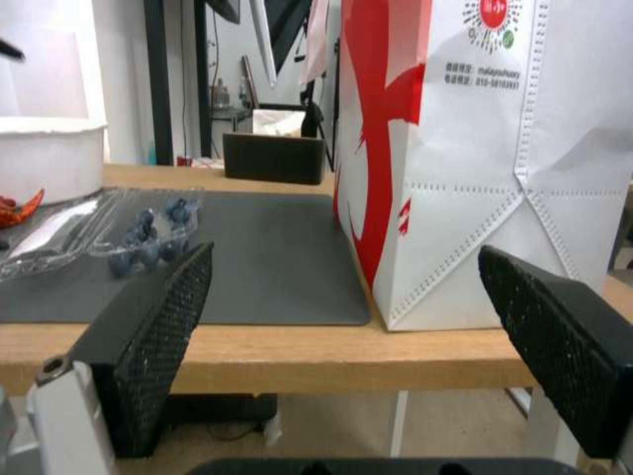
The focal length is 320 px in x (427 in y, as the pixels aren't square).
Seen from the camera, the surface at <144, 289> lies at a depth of 3.5 inches.
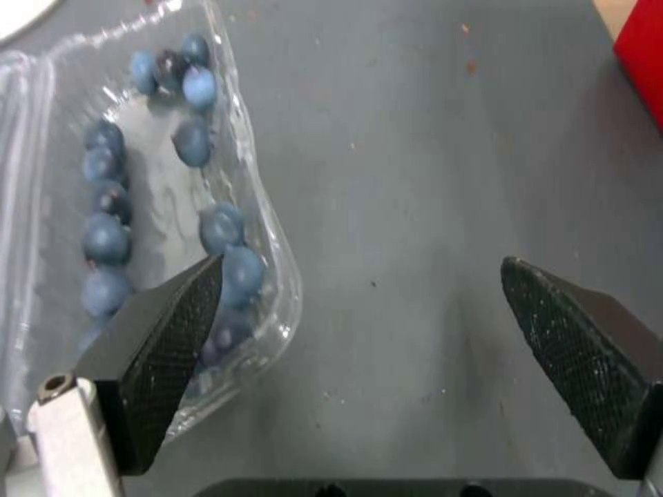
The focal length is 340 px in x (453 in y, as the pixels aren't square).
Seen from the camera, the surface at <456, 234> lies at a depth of 6.4 inches.
